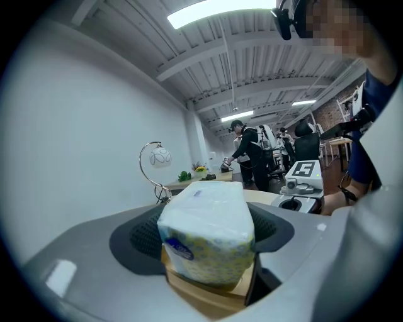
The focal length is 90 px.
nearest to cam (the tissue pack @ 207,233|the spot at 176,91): The tissue pack @ 207,233
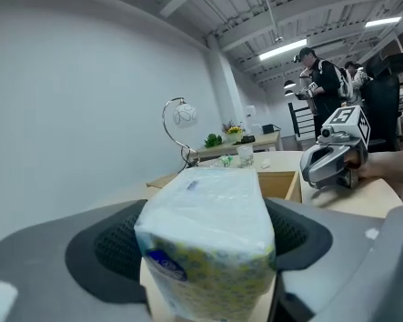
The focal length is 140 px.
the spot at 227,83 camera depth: 2.26 m
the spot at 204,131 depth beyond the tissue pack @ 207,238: 1.95 m
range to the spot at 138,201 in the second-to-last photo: 0.96 m
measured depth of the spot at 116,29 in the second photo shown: 0.89 m
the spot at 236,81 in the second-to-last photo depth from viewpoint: 2.10 m
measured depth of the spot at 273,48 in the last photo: 2.23 m
